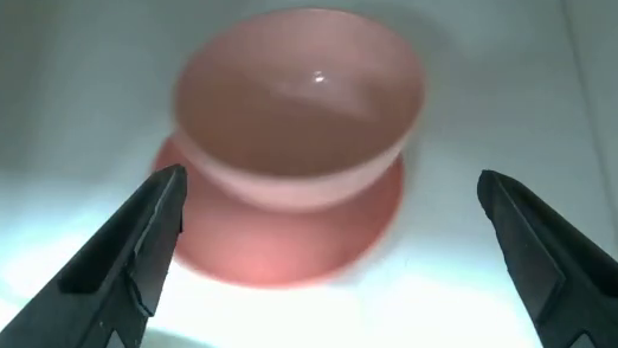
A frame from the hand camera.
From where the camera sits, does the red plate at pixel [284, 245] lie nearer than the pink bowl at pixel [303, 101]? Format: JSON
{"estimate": true}
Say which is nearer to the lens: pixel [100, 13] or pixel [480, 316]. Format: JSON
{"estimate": "pixel [480, 316]"}
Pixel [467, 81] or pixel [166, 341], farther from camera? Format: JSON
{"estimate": "pixel [467, 81]"}
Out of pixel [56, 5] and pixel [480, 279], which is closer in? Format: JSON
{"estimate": "pixel [480, 279]"}
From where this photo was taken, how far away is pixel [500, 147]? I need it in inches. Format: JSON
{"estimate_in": 11.4}
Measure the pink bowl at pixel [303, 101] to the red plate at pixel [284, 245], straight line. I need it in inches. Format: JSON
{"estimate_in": 5.0}
